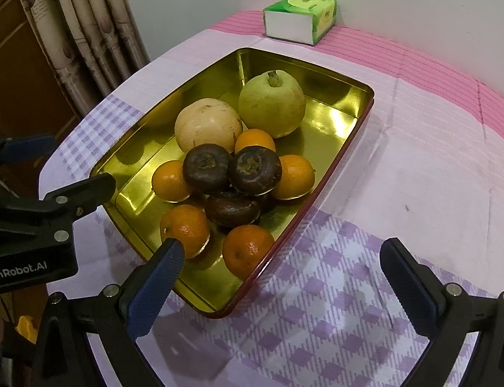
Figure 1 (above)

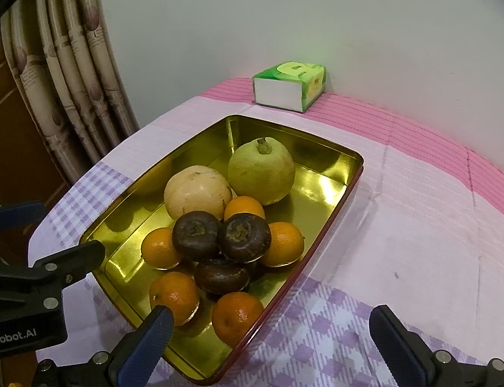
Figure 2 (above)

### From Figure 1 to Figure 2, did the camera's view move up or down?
up

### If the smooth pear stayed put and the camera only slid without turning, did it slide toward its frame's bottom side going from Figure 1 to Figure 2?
no

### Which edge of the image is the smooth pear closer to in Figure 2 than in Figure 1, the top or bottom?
bottom

